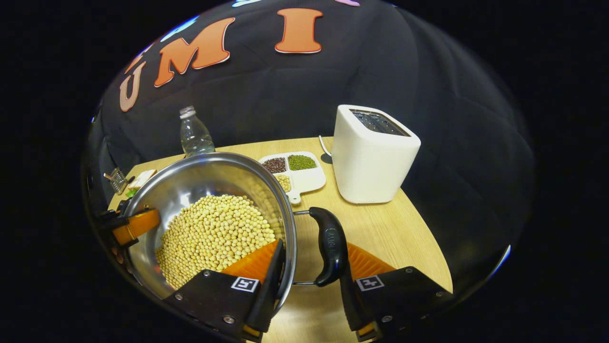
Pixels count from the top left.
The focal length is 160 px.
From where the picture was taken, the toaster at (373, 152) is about 204mm away.
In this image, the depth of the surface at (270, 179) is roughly 152mm.
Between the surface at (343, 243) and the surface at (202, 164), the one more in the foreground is the surface at (343, 243).
